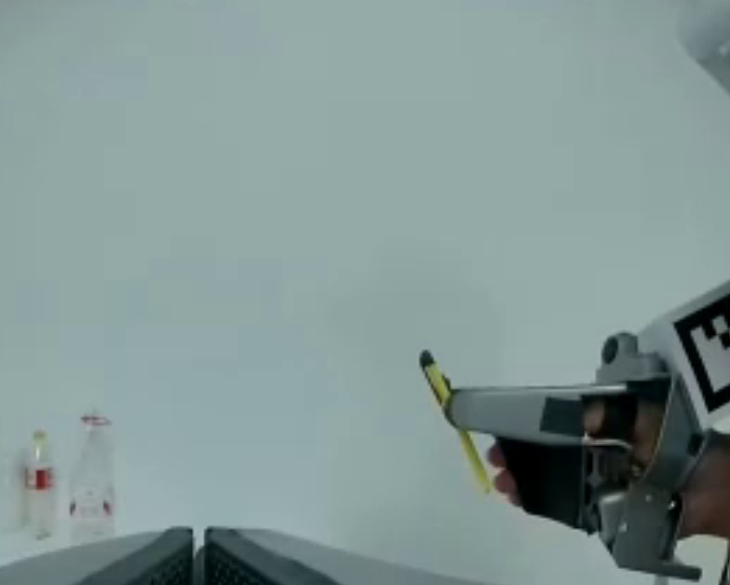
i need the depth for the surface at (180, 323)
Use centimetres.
About 83.0 centimetres

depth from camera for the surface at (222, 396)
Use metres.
About 0.814 metres

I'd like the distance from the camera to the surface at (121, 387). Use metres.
About 0.785 metres

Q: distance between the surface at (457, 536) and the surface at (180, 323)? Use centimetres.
About 72.7 centimetres

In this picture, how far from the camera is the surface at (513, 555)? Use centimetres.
About 83.1 centimetres

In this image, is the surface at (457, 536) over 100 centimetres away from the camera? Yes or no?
No

